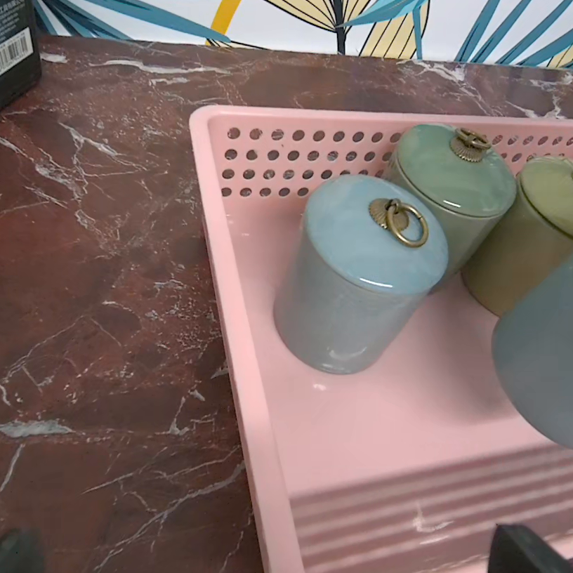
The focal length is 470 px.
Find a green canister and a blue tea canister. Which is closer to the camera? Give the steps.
Green canister: pixel (568, 203), depth: about 29.1 cm
Blue tea canister: pixel (371, 258), depth: about 23.3 cm
Comparison: 23.3 < 29.1
Closer: blue tea canister
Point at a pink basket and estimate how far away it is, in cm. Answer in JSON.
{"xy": [394, 458], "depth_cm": 27.2}
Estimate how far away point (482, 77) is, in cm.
57.2
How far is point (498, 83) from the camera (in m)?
0.571
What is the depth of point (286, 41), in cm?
54.6
